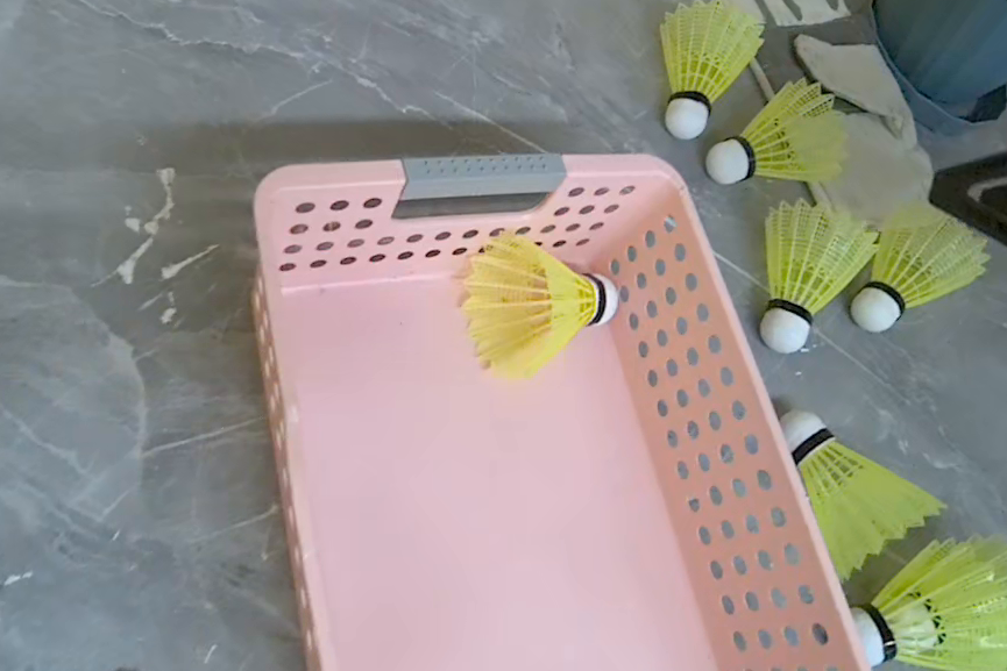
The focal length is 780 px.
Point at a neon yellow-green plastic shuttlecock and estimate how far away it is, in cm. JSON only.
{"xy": [930, 255], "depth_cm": 48.2}
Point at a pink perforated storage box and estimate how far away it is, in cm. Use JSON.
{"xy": [558, 555], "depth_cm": 36.8}
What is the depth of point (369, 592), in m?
0.33
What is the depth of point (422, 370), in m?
0.38
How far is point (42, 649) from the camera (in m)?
0.29
